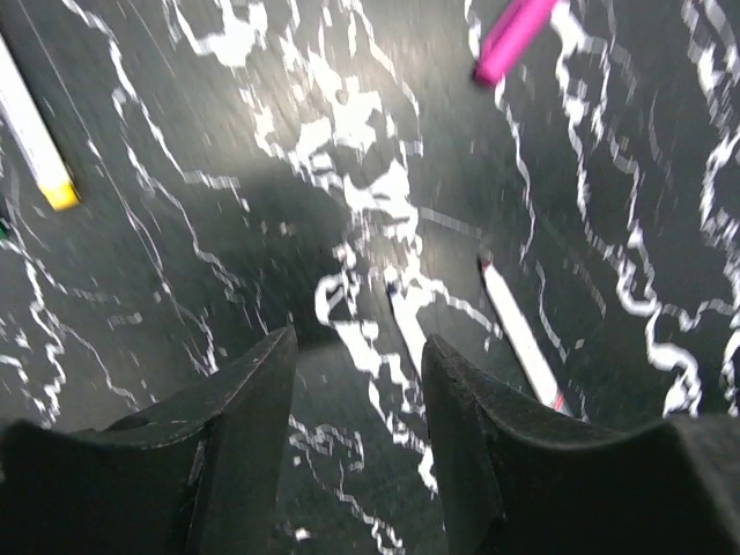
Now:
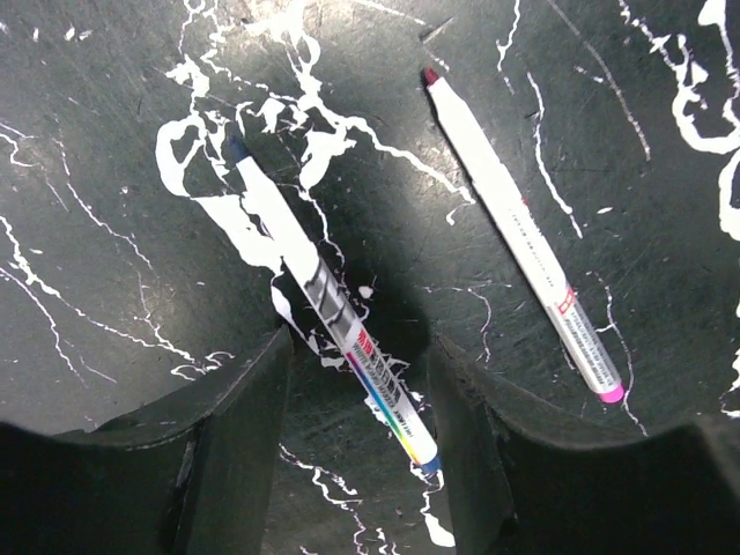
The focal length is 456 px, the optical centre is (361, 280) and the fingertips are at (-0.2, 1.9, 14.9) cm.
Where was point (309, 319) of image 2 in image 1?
[390, 407]
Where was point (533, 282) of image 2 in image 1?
[537, 388]
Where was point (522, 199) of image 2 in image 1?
[532, 337]
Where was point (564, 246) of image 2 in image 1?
[555, 366]
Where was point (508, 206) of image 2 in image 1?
[524, 341]
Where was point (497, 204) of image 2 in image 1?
[517, 338]
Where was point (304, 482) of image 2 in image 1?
[365, 534]
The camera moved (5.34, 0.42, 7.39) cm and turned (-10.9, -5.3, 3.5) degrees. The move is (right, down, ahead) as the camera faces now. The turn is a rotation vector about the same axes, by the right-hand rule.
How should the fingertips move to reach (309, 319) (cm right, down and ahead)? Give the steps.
In image 1: (390, 407)
Lens distortion: small
With the camera's turn undone = (390, 407) rotated by (10.9, 5.3, -3.5) degrees = (436, 315)
Shift in x = 436 - 309 = 127 px
Pixels from centre = 436 - 361 = 75 px
Depth = (focal length × move right - pixels from centre × move ahead) / shift = (456 × 5.34 - 75 × 7.39) / 127 = (2435.04 - 554.25) / 127 = 1880.79 / 127 = 14.8 cm
Right of the camera = (x - centre x) × depth / focal length = (309 - 361) × 14.8 / 456 = -1.7 cm
Down from the camera = (y - centre y) × depth / focal length = (319 - 280) × 14.8 / 456 = 1.3 cm
Offset = (right, down, depth) - fingertips = (-1.7, 1.3, 14.8) - (-0.2, 1.9, 14.9) = (-1.5, -0.6, -0.1) cm
If I closed now, would that point be between the fingertips? yes
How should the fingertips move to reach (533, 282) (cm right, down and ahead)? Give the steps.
In image 1: (537, 388)
Lens distortion: small
With the camera's turn undone = (537, 388) rotated by (10.9, 5.3, -3.5) degrees = (586, 290)
Shift in x = 586 - 533 = 53 px
Pixels from centre = 586 - 361 = 225 px
Depth = (focal length × move right - pixels from centre × move ahead) / shift = (456 × 5.34 - 225 × 7.39) / 53 = (2435.04 - 1662.75) / 53 = 772.29 / 53 = 14.6 cm
Right of the camera = (x - centre x) × depth / focal length = (533 - 361) × 14.6 / 456 = 5.5 cm
Down from the camera = (y - centre y) × depth / focal length = (282 - 280) × 14.6 / 456 = 0.1 cm
Offset = (right, down, depth) - fingertips = (5.5, 0.1, 14.6) - (-0.2, 1.9, 14.9) = (5.7, -1.8, -0.3) cm
If I closed now, would that point be between the fingertips? no
